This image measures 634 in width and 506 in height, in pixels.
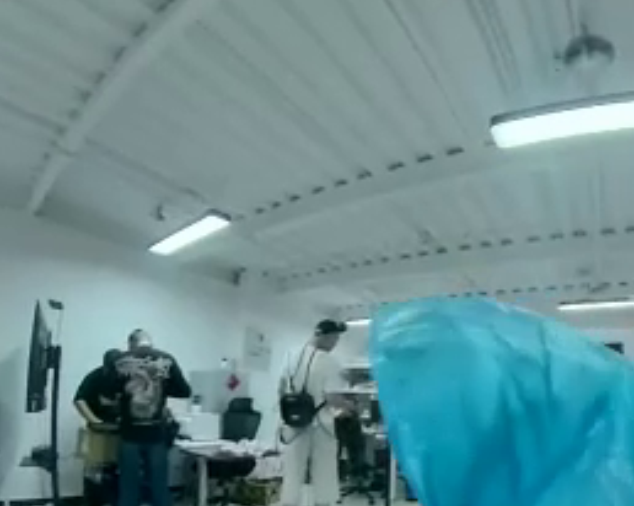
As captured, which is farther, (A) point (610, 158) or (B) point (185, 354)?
(B) point (185, 354)

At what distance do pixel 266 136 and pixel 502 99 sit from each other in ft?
4.880

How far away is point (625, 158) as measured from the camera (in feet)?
6.149

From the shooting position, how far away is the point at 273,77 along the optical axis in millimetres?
2144

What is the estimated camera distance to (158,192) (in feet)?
11.110

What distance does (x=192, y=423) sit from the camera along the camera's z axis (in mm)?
3189

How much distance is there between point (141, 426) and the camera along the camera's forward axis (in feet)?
7.856

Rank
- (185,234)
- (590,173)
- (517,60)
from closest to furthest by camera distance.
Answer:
(517,60) → (590,173) → (185,234)

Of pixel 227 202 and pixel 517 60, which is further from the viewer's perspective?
pixel 227 202

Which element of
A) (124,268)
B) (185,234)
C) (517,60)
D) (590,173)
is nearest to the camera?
(517,60)

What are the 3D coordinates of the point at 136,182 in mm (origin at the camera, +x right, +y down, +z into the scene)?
(-1506, -622, 3251)

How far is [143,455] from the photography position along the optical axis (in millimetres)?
2380

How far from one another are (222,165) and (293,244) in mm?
1404

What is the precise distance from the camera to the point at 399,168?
266.1cm

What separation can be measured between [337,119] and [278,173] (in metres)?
0.787

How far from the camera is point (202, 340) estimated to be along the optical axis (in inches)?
170.28

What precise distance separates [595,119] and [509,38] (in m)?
0.567

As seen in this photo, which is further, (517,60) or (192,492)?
(192,492)

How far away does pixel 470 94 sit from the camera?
1934 mm

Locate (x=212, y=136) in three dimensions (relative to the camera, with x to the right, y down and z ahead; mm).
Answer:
(-721, -800, 2699)

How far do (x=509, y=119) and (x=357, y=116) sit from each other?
1.012 m

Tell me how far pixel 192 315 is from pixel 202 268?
0.566m

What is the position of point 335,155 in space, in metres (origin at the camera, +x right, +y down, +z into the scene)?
(0.112, -0.676, 2.702)
